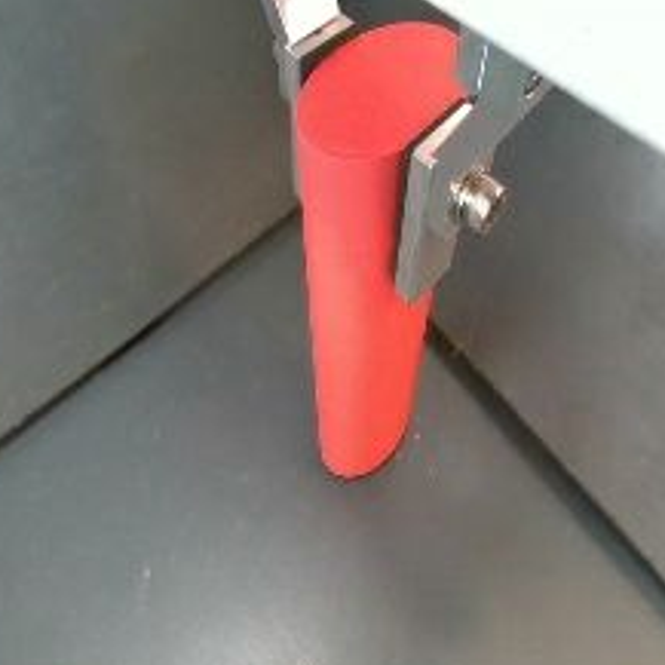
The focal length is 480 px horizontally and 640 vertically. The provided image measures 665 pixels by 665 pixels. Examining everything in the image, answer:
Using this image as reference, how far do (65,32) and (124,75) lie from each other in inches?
1.15

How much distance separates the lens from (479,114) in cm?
10.1

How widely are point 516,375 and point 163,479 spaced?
181mm

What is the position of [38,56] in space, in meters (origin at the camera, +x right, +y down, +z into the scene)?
(-0.145, -0.102, 0.233)

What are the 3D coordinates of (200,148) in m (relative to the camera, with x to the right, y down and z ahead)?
(-0.076, -0.079, 0.274)

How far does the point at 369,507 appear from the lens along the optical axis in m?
0.235

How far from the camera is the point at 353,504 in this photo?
23.5cm

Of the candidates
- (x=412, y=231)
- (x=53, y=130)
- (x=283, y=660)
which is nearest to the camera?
(x=412, y=231)

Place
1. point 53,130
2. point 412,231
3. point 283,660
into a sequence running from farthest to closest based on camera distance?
point 53,130 → point 283,660 → point 412,231

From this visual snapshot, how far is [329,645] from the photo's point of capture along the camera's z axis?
0.689 ft

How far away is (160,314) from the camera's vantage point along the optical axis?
27.6cm

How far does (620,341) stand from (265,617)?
18.6cm

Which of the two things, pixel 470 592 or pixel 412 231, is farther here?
pixel 470 592

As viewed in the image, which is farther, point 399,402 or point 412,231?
point 399,402

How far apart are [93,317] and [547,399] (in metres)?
0.236

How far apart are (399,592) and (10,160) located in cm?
24.1

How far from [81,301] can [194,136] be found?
0.301 ft

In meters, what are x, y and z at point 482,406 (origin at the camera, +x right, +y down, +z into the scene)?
(0.080, 0.029, 0.256)

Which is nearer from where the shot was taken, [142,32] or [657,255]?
[657,255]

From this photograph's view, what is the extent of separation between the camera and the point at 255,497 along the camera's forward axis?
0.237 m

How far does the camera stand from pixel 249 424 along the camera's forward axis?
0.254 metres

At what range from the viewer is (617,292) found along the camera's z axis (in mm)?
218

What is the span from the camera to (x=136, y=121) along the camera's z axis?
0.841 feet
